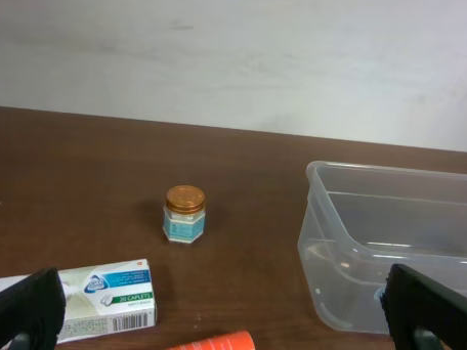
Suppose a check flags an error unless the jar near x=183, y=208 sits left of the gripper from the camera's view. Would the check pass?

Yes

Judged from the camera's view, is the sentence 'the jar is not on the gripper's right' true or false?

True

If the wrist turned the camera away from the box near x=109, y=289, would it be turning right or left?

Right

